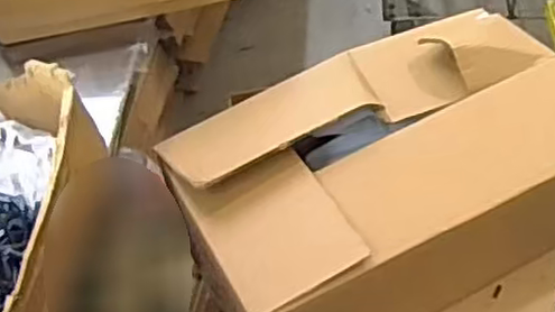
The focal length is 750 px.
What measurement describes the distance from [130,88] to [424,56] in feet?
1.396

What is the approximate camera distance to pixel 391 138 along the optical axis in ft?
3.404

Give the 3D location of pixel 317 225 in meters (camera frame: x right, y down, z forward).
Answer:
(0.051, 0.087, 0.955)

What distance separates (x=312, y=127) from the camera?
102.0 cm

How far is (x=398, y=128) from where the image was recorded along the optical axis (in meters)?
1.084

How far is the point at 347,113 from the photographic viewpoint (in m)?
1.035

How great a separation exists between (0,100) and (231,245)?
335 mm

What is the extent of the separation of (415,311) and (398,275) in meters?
0.068

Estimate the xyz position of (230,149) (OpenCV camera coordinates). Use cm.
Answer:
(-6.4, -0.9, 101.3)

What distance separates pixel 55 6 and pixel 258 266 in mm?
495

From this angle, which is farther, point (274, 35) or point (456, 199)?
point (274, 35)

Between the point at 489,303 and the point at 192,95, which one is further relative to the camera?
the point at 192,95

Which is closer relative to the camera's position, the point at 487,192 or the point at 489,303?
the point at 487,192

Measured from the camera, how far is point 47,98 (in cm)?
91.5

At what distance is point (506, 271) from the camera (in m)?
1.090

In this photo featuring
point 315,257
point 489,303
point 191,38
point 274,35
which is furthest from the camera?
point 274,35

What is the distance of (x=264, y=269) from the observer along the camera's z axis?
3.029 ft

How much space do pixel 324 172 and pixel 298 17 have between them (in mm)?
1546

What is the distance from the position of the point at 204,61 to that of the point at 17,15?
1.019 meters

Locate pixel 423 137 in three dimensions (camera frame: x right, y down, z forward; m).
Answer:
(0.199, -0.026, 1.028)

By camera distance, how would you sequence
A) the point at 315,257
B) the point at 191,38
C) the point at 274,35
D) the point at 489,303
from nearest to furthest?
the point at 315,257 → the point at 489,303 → the point at 191,38 → the point at 274,35

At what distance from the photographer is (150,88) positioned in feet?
5.908

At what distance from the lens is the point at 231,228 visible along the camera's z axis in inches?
37.09
